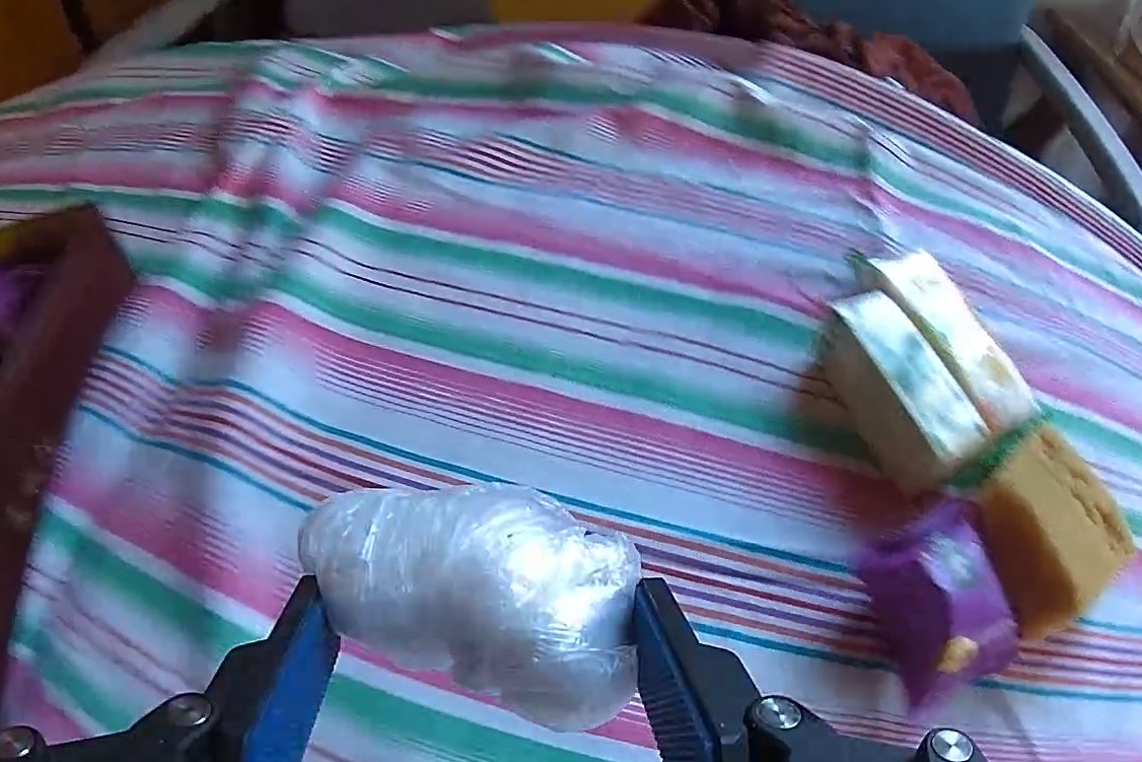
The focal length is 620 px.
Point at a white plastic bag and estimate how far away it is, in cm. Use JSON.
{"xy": [486, 586], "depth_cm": 10.1}
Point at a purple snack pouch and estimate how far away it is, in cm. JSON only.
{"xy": [937, 596], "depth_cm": 13.9}
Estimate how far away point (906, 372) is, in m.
0.18
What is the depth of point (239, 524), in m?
0.20
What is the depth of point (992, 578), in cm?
14.1
